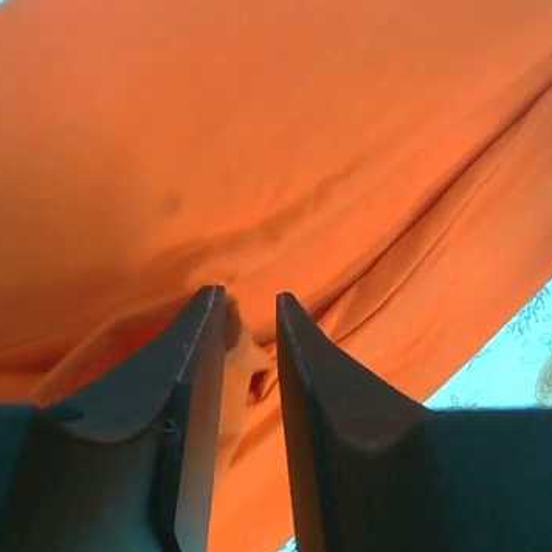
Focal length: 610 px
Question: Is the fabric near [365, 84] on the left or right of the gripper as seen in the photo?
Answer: Right.

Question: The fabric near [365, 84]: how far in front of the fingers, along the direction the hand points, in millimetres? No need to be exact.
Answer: 88 millimetres.

